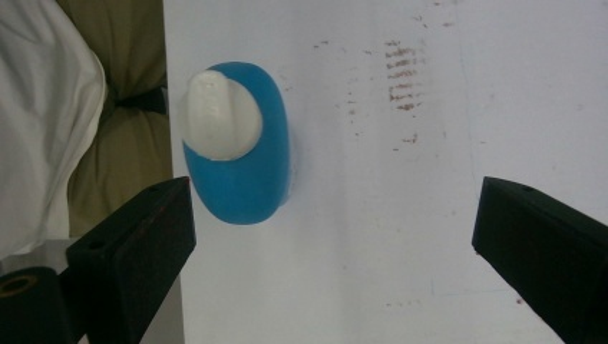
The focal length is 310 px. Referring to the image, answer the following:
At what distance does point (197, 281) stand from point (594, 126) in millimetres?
430

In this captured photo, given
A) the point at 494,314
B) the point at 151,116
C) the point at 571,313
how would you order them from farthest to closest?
the point at 151,116 → the point at 494,314 → the point at 571,313

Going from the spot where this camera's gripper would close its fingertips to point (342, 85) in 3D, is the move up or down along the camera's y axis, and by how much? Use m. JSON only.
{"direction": "up", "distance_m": 0.094}

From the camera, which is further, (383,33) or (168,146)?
(168,146)

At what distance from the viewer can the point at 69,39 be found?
15.29 inches

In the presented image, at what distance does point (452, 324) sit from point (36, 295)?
34.7cm

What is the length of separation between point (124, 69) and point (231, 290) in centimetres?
35.1

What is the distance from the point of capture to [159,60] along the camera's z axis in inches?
18.22

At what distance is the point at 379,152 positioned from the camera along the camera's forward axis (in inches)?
12.36

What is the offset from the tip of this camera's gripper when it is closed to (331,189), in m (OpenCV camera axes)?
(0.020, 0.012, 0.201)

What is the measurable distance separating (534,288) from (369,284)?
251mm

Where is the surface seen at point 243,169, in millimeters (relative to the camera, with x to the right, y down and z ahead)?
(-28, -1, 143)

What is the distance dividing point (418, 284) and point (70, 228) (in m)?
0.43

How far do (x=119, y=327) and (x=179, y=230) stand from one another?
0.03 metres

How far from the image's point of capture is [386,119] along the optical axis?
1.032 feet

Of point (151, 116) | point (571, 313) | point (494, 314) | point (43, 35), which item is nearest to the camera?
point (571, 313)

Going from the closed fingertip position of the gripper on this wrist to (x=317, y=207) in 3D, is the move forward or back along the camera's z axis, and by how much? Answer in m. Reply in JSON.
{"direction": "forward", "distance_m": 0.201}

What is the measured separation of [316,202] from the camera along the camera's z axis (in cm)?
31.4

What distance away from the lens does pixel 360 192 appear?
313mm

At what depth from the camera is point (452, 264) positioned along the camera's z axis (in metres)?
0.31

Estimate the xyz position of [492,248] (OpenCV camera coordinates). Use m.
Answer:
(0.054, 0.022, 0.088)

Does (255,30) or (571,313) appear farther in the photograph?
(255,30)

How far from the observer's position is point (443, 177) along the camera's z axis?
0.31 meters

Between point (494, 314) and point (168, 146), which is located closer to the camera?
point (494, 314)

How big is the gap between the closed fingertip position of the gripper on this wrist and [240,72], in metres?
0.08

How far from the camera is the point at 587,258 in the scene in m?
0.06

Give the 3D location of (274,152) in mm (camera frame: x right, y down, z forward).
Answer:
(-14, -9, 149)
